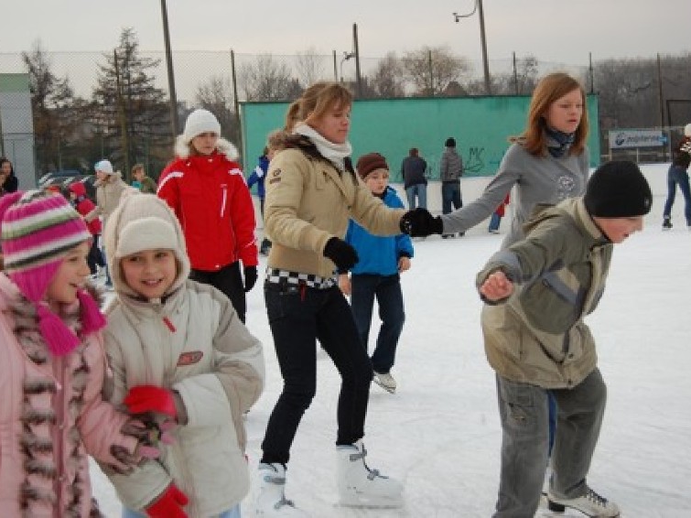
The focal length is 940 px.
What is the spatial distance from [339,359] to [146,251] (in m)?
1.37

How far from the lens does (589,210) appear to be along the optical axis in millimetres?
2681

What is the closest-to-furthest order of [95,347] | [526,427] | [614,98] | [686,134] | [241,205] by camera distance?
[95,347] < [526,427] < [241,205] < [686,134] < [614,98]

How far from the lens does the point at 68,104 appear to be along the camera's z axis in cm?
2272

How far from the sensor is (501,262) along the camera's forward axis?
244cm

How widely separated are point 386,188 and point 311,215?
239 centimetres

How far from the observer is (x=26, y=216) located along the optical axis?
77.0 inches

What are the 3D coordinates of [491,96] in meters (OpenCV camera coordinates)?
(3.35, -3.74, 21.49)

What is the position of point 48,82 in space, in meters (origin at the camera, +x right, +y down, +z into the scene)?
(-7.09, -4.20, 22.36)

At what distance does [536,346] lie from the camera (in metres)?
2.83

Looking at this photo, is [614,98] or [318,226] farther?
[614,98]

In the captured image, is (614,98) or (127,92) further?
(614,98)

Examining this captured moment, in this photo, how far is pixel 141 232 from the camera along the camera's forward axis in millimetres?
2171

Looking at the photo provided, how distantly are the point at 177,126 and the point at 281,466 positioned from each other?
18.0 metres

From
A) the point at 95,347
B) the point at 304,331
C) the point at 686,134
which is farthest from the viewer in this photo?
the point at 686,134

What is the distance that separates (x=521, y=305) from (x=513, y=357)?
0.54 feet

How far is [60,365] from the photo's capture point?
1934mm

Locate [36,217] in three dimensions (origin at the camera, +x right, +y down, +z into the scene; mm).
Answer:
(-646, -87, 1959)

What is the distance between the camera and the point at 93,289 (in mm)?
2154

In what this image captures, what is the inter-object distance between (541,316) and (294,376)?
968mm

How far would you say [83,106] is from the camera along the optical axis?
72.9ft

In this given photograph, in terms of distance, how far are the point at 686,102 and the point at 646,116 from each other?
17147mm

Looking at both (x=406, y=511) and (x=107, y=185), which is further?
(x=107, y=185)
